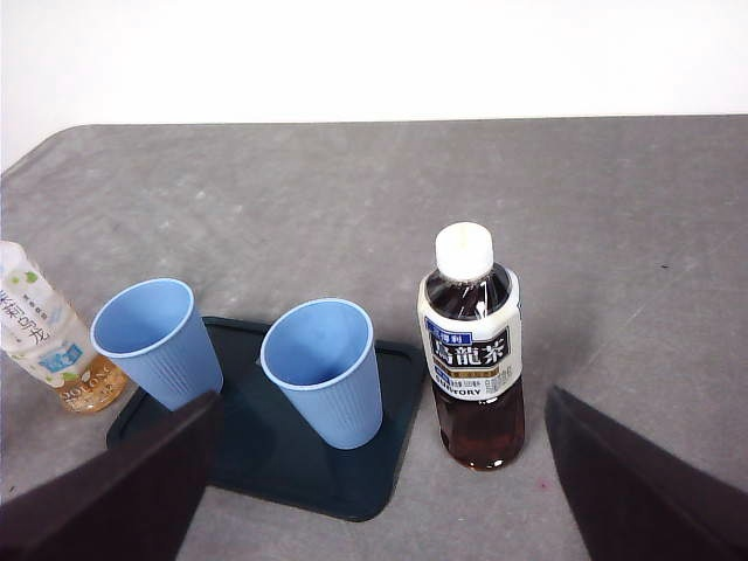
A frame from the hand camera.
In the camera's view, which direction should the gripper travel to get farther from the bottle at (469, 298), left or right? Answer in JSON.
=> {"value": "left"}
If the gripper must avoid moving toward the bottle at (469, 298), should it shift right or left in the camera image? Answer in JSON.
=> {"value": "left"}
